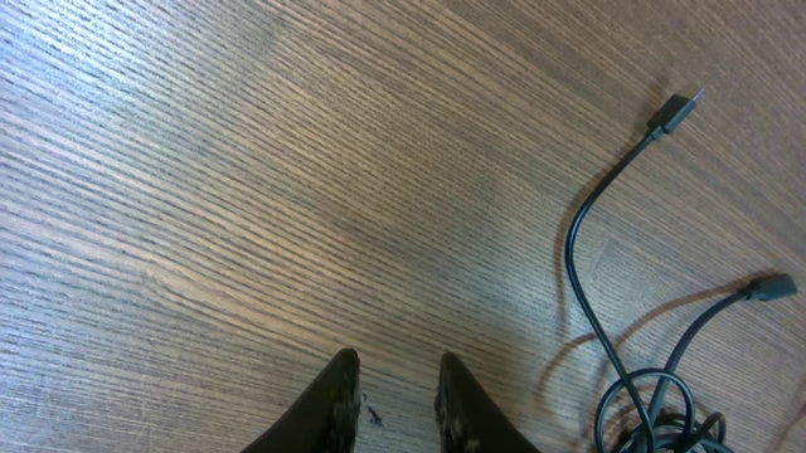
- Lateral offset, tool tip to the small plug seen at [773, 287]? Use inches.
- Close to 8.1 in to the right.
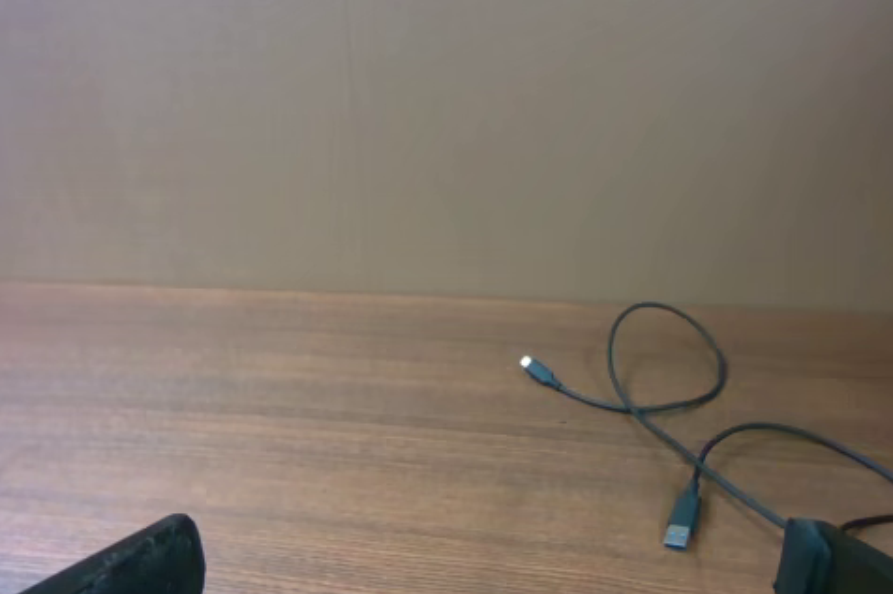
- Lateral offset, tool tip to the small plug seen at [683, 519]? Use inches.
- Close to 4.0 in to the right.
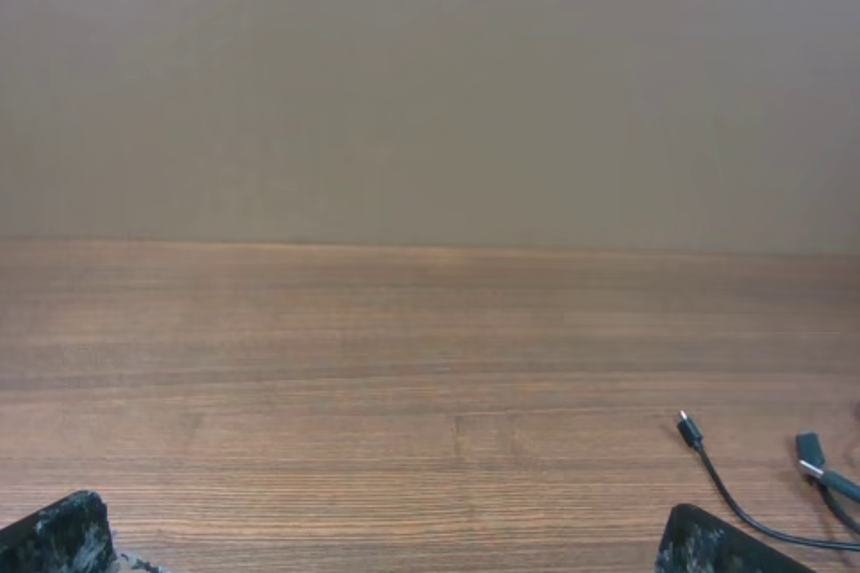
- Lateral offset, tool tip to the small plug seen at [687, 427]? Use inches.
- Close to 7.5 in to the right.
